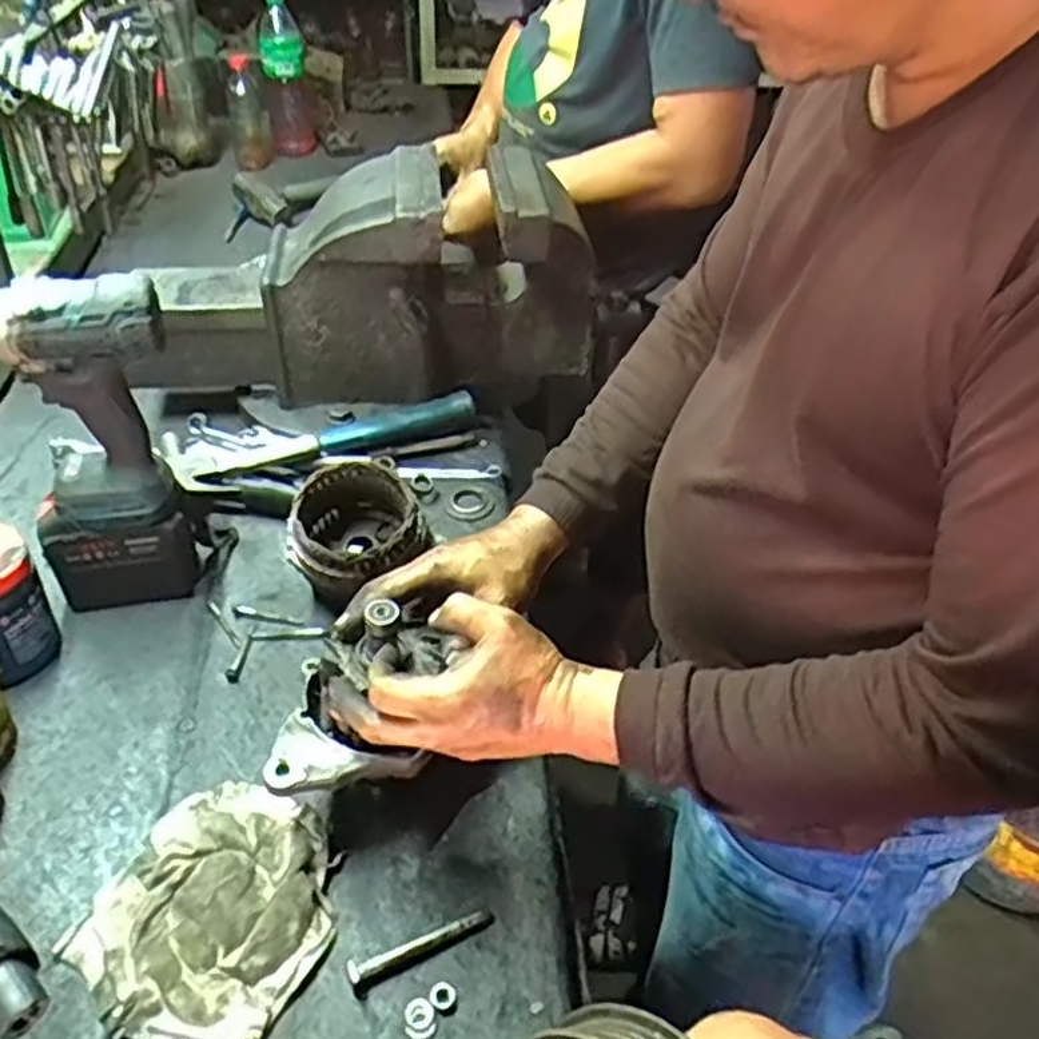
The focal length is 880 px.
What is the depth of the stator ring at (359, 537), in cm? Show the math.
Edge pixels: (293, 566), (407, 484)
Real span ≈ 12.6 cm
Span in the image = √((407 - 293)² + (566 - 484)²) = 140 px
Depth = focal length · real span / span in the image = 880 · 12.6 / 140 = 79.2 cm
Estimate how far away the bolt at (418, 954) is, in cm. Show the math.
Edge pixels: (350, 985), (488, 911)
Real span ≈ 10.4 cm
Span in the image = √((488 - 350)² + (985 - 911)²) = 157 px
Depth = focal length · real span / span in the image = 880 · 10.4 / 157 = 58.3 cm
